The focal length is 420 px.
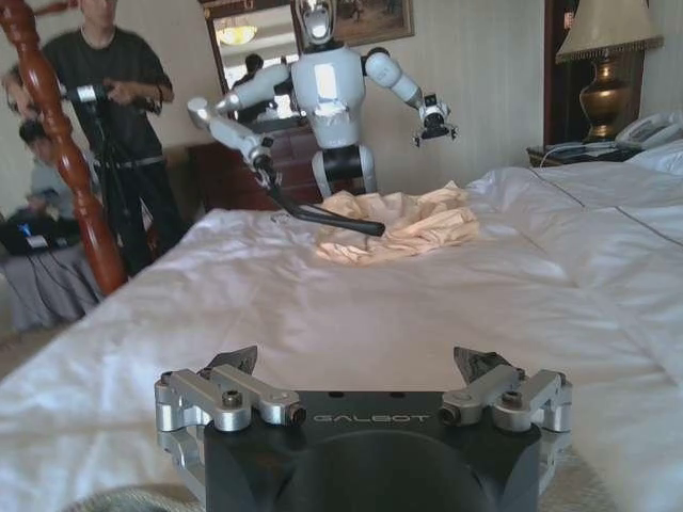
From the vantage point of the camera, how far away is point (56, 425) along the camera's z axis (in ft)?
1.97

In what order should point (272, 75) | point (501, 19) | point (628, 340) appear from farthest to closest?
1. point (501, 19)
2. point (272, 75)
3. point (628, 340)

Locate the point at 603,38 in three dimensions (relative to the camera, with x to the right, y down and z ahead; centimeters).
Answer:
(120.8, -100.1, 187.7)

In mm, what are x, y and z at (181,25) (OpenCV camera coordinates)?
(-1185, -1799, 3176)

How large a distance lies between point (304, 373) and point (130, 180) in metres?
1.90

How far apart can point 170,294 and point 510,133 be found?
3193mm

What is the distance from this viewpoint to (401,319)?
0.72 metres

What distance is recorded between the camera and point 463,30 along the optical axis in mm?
3151

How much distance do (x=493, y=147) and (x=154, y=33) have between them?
283.6 centimetres

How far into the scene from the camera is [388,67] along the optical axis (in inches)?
64.37

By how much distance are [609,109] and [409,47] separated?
1.67 metres

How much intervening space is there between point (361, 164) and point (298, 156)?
134.4 centimetres

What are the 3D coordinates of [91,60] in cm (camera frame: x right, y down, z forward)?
(-113.1, -92.0, 190.9)

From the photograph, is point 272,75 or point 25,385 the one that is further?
point 272,75

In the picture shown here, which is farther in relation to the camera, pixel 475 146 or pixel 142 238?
pixel 475 146

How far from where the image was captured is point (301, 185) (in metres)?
3.17

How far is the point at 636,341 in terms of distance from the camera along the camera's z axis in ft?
1.78

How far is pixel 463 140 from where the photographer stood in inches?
135.52

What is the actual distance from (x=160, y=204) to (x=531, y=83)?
2873mm

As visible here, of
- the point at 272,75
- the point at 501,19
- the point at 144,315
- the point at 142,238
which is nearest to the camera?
the point at 144,315

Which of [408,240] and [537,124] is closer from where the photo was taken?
[408,240]

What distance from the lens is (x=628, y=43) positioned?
1.85 m

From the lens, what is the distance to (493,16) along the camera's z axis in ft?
10.19
